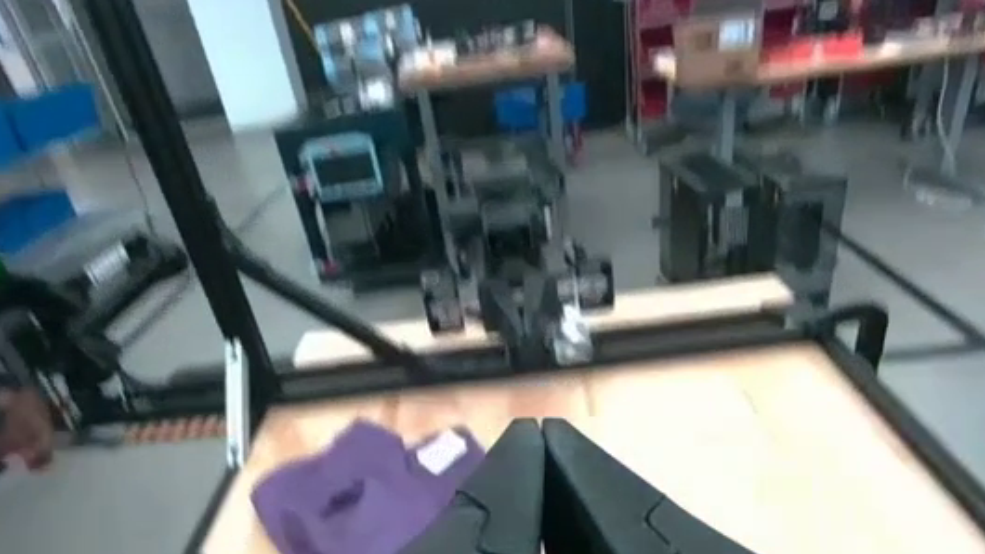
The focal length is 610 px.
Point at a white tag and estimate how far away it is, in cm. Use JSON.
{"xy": [445, 448], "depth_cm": 68.0}
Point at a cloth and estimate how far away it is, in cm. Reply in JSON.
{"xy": [346, 502], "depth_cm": 60.8}
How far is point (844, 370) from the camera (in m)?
0.69
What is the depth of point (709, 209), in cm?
203.2
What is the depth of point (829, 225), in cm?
202.5
